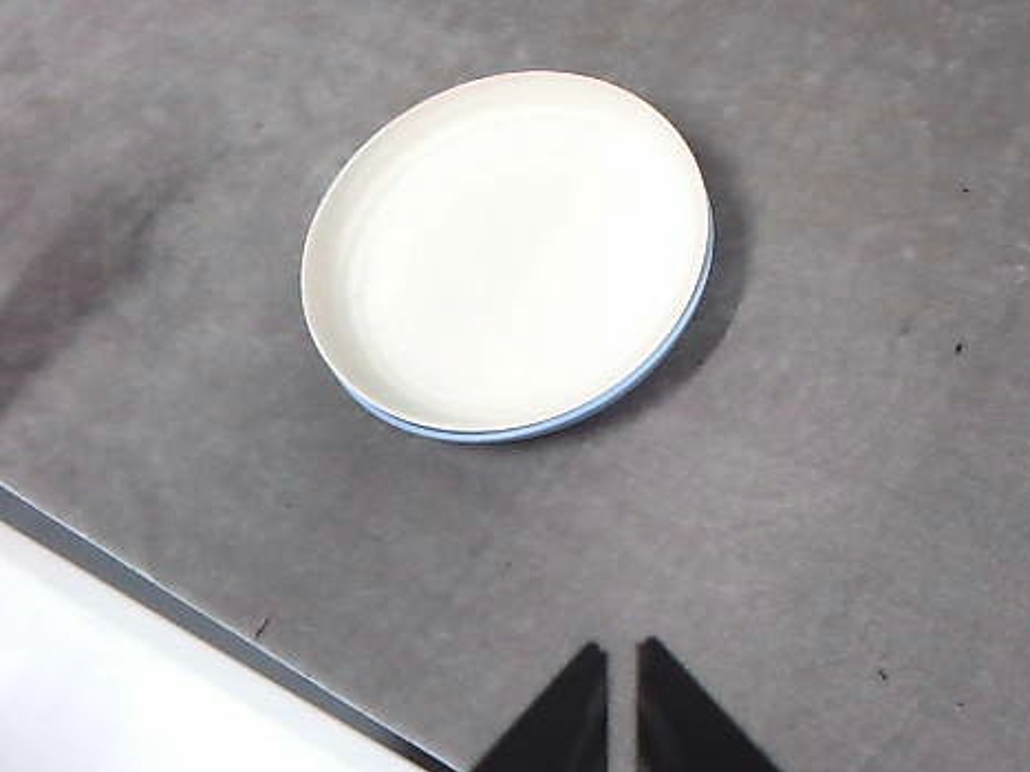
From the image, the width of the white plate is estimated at 20.0 cm.
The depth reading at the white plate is 50.1 cm.
